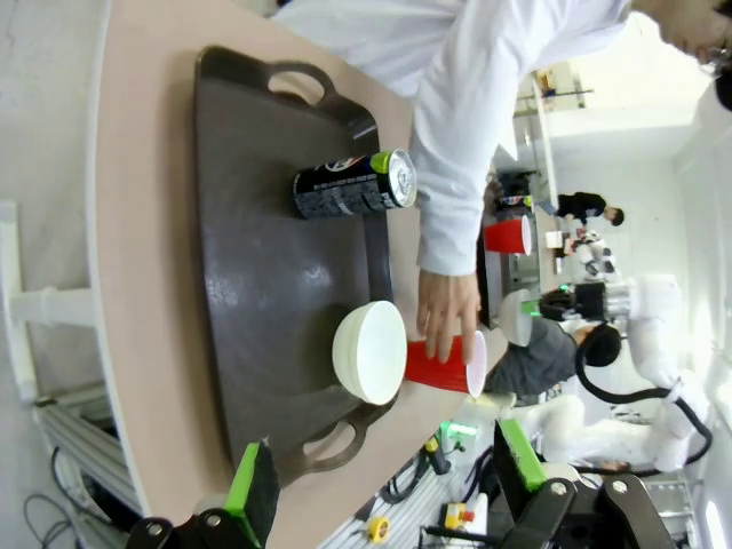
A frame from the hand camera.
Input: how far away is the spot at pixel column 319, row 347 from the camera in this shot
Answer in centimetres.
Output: 44.1 centimetres.
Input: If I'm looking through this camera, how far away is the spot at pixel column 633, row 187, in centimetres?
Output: 370.5 centimetres.
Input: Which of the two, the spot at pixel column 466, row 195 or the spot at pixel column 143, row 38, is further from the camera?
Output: The spot at pixel column 466, row 195.
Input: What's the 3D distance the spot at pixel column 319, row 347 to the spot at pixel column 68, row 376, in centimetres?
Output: 88.0 centimetres.
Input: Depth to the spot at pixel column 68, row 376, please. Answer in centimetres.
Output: 90.0 centimetres.
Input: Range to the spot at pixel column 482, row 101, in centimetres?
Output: 42.8 centimetres.
